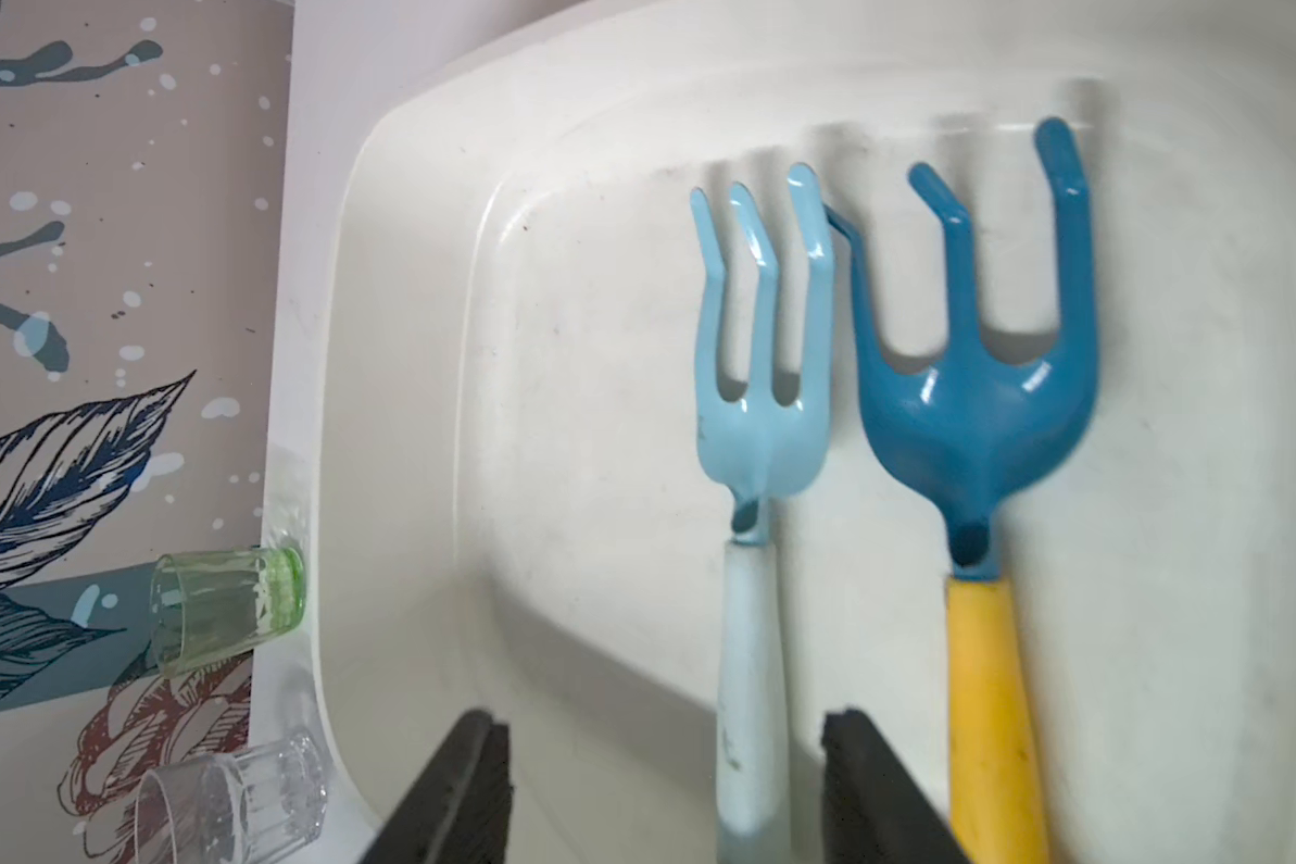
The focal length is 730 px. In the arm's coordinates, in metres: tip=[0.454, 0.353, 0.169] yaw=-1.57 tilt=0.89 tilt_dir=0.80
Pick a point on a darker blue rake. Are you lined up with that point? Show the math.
Darker blue rake: pixel (981, 407)
Spot straight below the gripper: (1002, 573)
Offset right in the image ≈ -0.004 m
Offset up in the image ≈ 0.042 m
Image right, in the arm's axes = (cos(yaw), sin(yaw)) = (cos(-1.57), sin(-1.57)) = (0.001, -1.000)
Image up, in the arm's axes = (-sin(yaw), cos(yaw)) = (1.000, 0.001)
Move = offset right × image right + offset up × image up = -0.004 × (0.001, -1.000) + 0.042 × (1.000, 0.001) = (0.042, 0.004) m
Target = tip + move = (0.454, 0.353) + (0.042, 0.004) = (0.496, 0.357) m
Length of the move = √(0.042² + 0.004²) = 0.042 m
Lined up (within 0.02 m)? 0.042 ≥ 0.02, so no
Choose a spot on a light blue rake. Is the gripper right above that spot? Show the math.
Light blue rake: pixel (760, 407)
Spot straight below the gripper: (1002, 573)
Offset right in the image ≈ -0.078 m
Offset up in the image ≈ 0.042 m
Image right, in the arm's axes = (cos(yaw), sin(yaw)) = (cos(-1.57), sin(-1.57)) = (0.001, -1.000)
Image up, in the arm's axes = (-sin(yaw), cos(yaw)) = (1.000, 0.001)
Move = offset right × image right + offset up × image up = -0.078 × (0.001, -1.000) + 0.042 × (1.000, 0.001) = (0.042, 0.078) m
Target = tip + move = (0.454, 0.353) + (0.042, 0.078) = (0.496, 0.431) m
Length of the move = √(0.042² + 0.078²) = 0.089 m
Lined up (within 0.02 m)? 0.089 ≥ 0.02, so no
